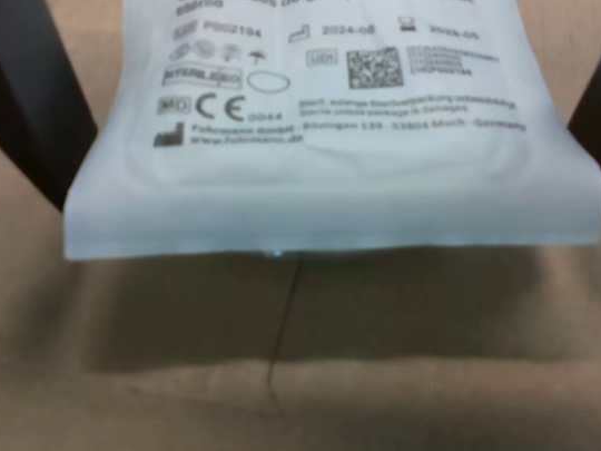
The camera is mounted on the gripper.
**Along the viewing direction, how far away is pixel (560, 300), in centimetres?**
About 11.7 cm

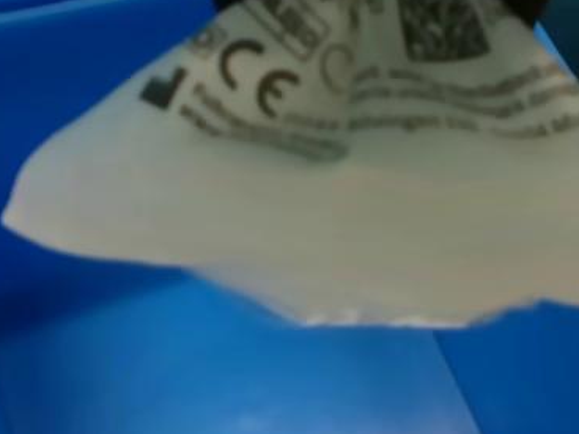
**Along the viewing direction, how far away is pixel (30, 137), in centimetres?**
About 24.7 cm

